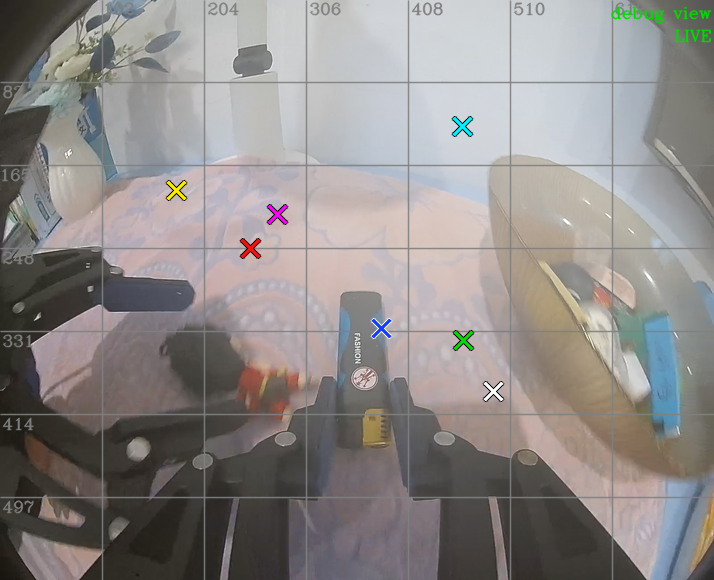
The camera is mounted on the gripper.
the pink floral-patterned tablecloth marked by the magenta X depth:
18.6 cm
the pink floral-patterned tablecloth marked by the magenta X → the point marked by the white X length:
18.2 cm
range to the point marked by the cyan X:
22.8 cm
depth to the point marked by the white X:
12.5 cm
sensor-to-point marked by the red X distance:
17.4 cm
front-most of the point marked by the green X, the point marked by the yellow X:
the point marked by the green X
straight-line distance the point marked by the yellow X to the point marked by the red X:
13.4 cm
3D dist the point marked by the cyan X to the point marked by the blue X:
25.0 cm
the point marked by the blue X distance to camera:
13.6 cm
